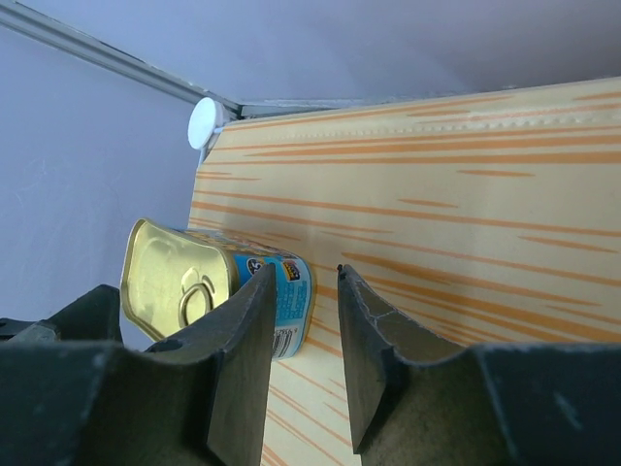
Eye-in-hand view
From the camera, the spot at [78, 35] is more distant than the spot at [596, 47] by 27.4 centimetres.
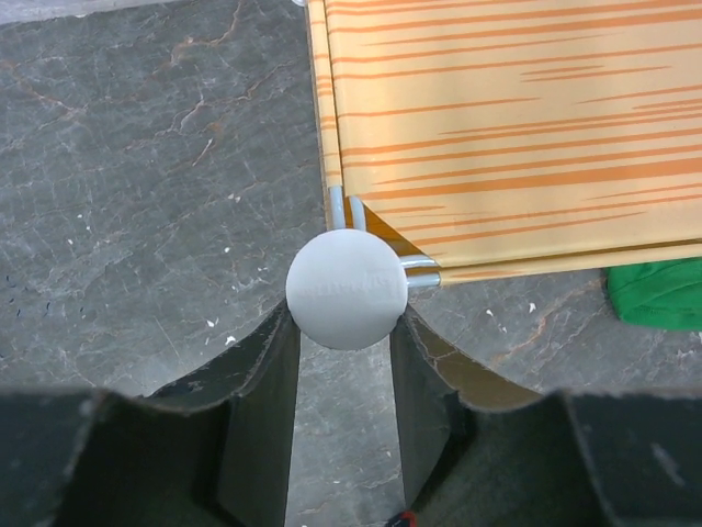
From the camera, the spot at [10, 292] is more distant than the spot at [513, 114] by 27.8 centimetres.
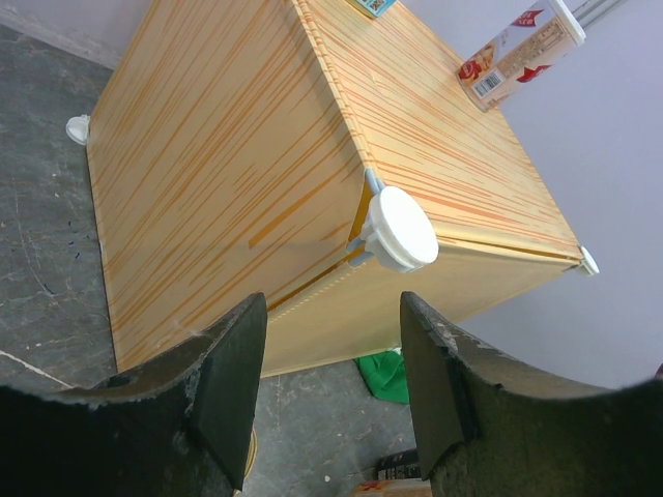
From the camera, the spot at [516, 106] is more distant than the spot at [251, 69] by 61.6 centimetres.
